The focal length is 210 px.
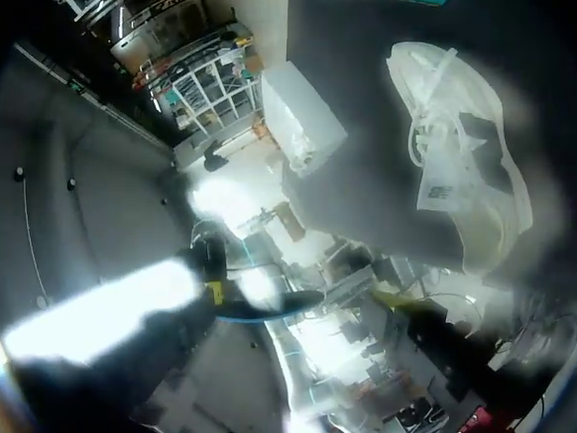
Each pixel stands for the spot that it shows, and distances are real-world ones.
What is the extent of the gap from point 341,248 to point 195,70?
4.535 meters

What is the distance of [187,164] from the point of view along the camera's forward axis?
15.996 feet

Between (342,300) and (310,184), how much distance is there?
4.823ft

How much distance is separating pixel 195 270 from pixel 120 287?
1.844 meters

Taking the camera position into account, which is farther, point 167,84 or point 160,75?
point 167,84

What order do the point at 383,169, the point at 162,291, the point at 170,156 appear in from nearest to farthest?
the point at 383,169 < the point at 162,291 < the point at 170,156

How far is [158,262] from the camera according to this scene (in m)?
2.972

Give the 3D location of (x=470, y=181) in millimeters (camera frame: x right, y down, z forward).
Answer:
(164, -31, 134)

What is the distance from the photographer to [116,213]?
2288 millimetres

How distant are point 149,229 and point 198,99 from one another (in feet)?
8.405

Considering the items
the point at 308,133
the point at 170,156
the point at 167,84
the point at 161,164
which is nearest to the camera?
the point at 308,133

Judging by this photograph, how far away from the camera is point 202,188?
482.7 cm

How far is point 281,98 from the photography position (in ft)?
1.579

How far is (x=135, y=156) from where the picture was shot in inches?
125.05

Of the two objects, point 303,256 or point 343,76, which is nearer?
point 343,76

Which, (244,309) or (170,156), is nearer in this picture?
(244,309)

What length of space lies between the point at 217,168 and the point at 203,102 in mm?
1729

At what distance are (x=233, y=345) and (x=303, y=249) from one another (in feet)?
8.597

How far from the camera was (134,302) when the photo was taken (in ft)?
4.821

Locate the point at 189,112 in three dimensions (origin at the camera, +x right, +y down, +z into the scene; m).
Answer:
(-2.003, -2.100, 3.526)

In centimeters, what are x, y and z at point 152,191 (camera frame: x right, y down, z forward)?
(-278.4, -50.1, 360.9)

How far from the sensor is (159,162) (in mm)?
4208

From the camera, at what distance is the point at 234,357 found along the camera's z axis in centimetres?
307.2
